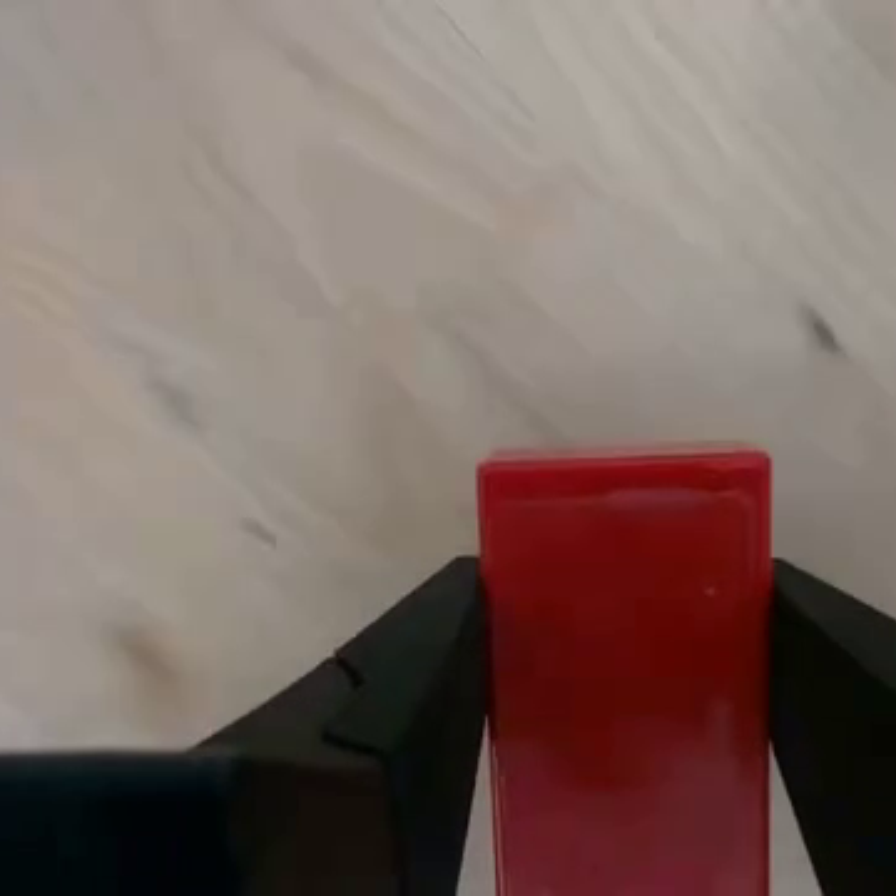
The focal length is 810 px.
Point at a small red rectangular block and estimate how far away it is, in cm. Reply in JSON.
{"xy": [625, 551], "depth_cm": 9.3}
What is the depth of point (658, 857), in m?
0.096
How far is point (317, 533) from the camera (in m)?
0.141
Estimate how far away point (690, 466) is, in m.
0.092
